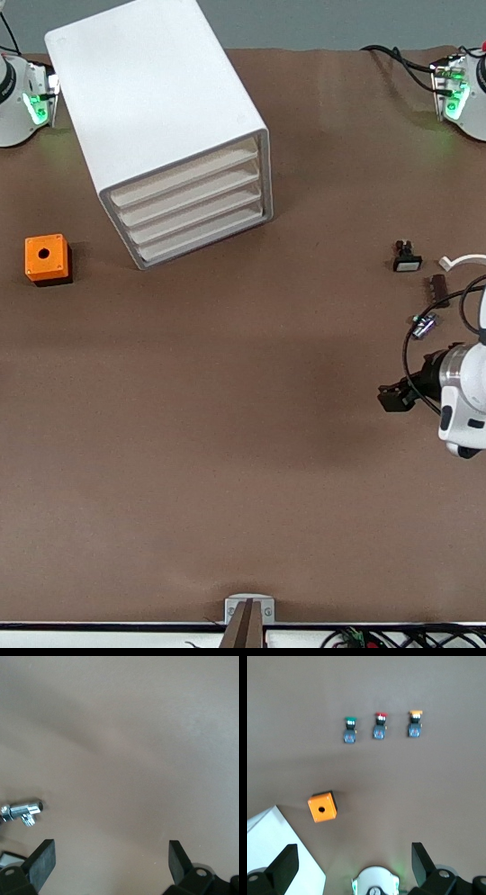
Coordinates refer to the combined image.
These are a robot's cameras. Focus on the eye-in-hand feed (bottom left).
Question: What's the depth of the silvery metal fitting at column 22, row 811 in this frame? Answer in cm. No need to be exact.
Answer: 30

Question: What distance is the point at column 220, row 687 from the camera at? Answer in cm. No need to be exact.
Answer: 24

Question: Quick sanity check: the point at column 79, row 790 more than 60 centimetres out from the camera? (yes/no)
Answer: No.

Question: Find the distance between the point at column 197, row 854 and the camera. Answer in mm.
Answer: 377

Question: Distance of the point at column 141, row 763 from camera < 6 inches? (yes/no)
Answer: No.

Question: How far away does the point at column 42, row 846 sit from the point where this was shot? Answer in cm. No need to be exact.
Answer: 14

